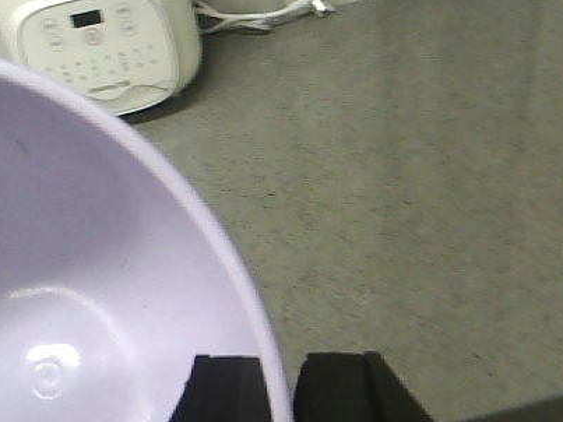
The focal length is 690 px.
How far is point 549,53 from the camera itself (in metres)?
0.769

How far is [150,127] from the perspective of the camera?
2.518 feet

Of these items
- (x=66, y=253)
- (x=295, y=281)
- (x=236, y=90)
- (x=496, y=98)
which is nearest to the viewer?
(x=66, y=253)

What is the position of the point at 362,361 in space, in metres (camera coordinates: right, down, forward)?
(0.013, 0.024, 0.111)

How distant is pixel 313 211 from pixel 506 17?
40.4cm

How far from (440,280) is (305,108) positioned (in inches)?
11.36

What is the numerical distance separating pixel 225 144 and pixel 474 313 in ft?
1.072

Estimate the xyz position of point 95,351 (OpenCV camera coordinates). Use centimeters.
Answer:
(-4.5, 3.4, 16.7)

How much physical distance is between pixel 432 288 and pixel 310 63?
38.2 centimetres

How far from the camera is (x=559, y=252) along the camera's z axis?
547mm

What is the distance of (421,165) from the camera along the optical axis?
65.4cm

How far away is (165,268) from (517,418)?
0.374m

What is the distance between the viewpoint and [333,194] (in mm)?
639

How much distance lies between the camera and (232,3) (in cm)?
90.5

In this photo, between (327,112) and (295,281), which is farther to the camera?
(327,112)

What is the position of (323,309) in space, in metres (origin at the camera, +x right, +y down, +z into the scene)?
(0.033, 0.077, 0.538)

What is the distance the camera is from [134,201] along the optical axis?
14.5 centimetres

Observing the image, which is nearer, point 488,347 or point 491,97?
point 488,347

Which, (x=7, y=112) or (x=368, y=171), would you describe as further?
(x=368, y=171)

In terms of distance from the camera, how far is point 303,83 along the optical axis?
796 mm

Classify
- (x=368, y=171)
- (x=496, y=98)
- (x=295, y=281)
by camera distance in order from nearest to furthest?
(x=295, y=281) < (x=368, y=171) < (x=496, y=98)

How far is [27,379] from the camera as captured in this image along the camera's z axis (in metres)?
0.169

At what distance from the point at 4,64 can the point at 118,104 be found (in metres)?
0.655
